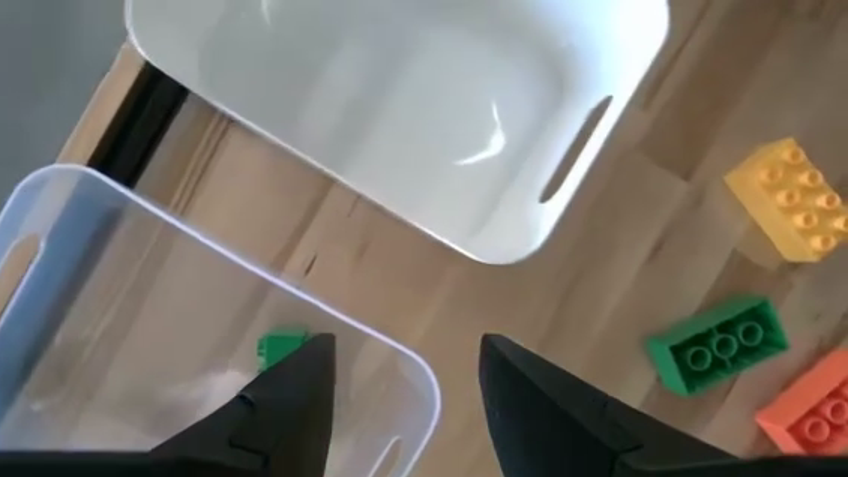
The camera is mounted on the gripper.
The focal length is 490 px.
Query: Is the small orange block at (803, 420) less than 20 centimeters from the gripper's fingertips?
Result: no
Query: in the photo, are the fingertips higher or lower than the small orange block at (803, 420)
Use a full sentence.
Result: The fingertips are higher in the photo.
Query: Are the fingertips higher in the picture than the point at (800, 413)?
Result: Yes.
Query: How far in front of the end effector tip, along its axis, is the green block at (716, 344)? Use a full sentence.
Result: Along the tool axis, the green block at (716, 344) sits beyond the tool tip by 6 inches.
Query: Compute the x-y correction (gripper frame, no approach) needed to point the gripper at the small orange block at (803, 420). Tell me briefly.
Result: Move 9 inches right and 5 inches down.
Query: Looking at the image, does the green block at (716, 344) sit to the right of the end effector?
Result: yes
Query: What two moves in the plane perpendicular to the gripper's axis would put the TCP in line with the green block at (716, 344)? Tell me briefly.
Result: The gripper should go 7 inches right and 3 inches down.
